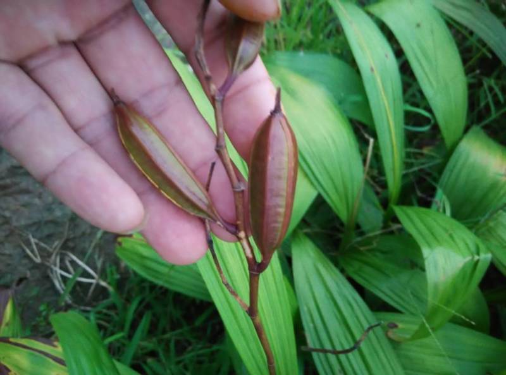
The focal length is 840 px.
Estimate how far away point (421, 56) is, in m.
0.388
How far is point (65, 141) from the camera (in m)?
0.283
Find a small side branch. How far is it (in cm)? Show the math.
Position in the image: (214, 252)
Endpoints: (211, 162), (244, 310)
Apparent size = √((244 - 211)² + (310 - 162)²) = 152 px
True size ≈ 4.7 cm
Distance from the camera = focal length · true size / apparent size = 840 · 4.7 / 152 = 26.0 cm
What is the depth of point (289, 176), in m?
0.251
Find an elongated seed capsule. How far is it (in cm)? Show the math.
Position in the image: (272, 181)
Endpoints: (267, 260), (278, 90)
Apparent size = √((278 - 267)² + (260 - 90)²) = 170 px
True size ≈ 5.1 cm
Distance from the camera = focal length · true size / apparent size = 840 · 5.1 / 170 = 25.2 cm
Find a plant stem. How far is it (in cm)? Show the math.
Position in the image: (258, 320)
Endpoints: (249, 271), (271, 374)
Apparent size = √((271 - 249)² + (374 - 271)²) = 105 px
True size ≈ 3.2 cm
Distance from the camera = focal length · true size / apparent size = 840 · 3.2 / 105 = 25.6 cm
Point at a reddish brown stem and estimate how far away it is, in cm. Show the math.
Position in the image: (348, 349)
Endpoints: (302, 350), (382, 323)
Apparent size = √((382 - 302)² + (350 - 323)²) = 84 px
True size ≈ 2.9 cm
Distance from the camera = focal length · true size / apparent size = 840 · 2.9 / 84 = 29.0 cm
